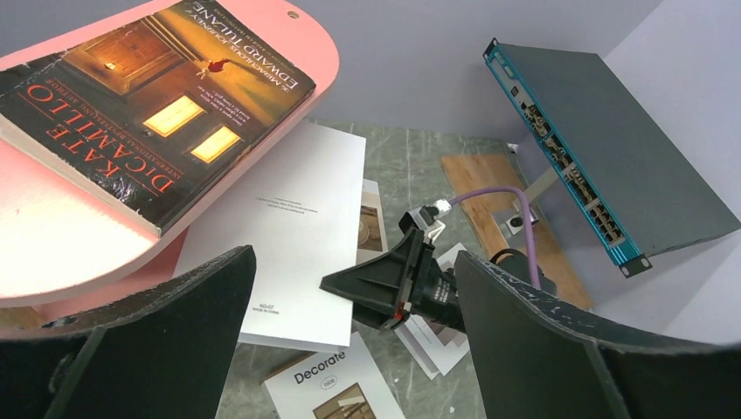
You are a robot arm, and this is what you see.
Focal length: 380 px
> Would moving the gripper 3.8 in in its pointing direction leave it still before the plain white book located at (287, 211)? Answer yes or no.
Yes.
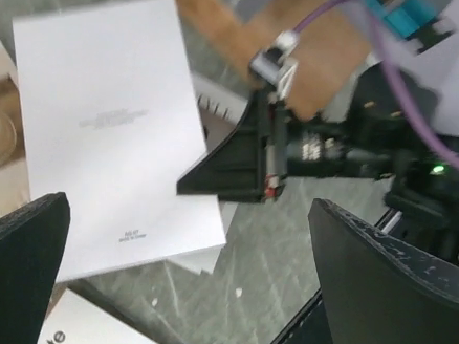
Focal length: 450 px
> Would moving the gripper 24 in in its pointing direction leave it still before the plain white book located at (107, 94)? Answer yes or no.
No.
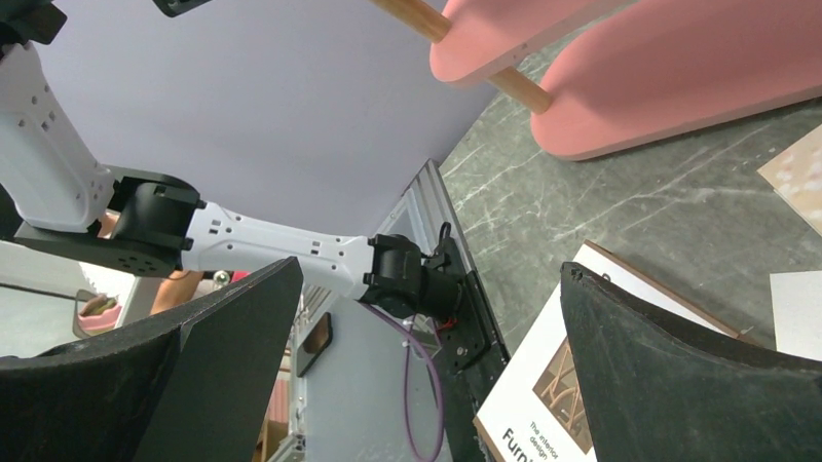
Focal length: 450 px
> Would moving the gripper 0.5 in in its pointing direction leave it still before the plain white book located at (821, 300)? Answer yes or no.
Yes.
